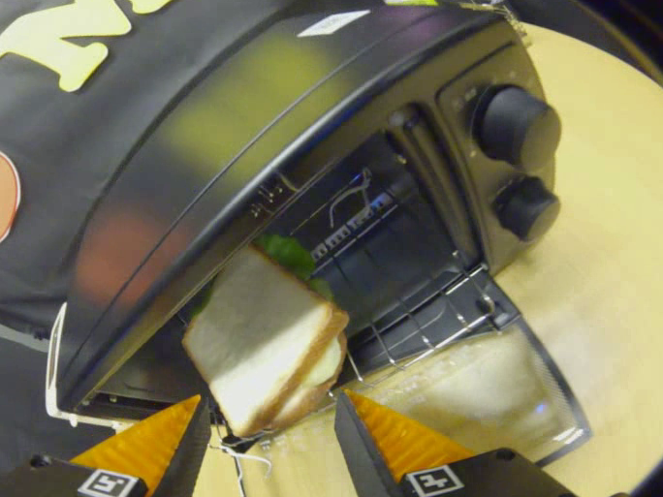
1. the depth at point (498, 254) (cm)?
17.4
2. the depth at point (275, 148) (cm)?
8.0
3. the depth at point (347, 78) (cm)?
7.7
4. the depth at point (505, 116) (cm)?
8.1
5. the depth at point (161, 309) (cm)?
9.6
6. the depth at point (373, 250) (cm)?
24.5
